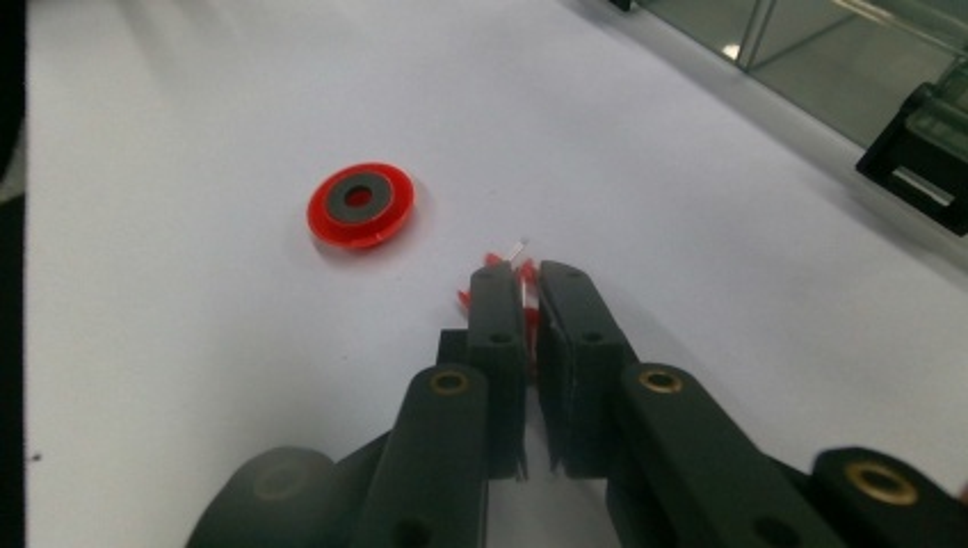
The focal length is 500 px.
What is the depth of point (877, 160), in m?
0.118
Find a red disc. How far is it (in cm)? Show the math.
Position in the image: (361, 202)
Endpoints: (309, 205), (412, 205)
Size in the image = 412 - 309 = 103 px
True size ≈ 2.9 cm
Depth = focal length * true size / size in the image = 500 * 2.9 / 103 = 14.1 cm
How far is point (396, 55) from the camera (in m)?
0.180
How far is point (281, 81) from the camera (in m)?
0.182
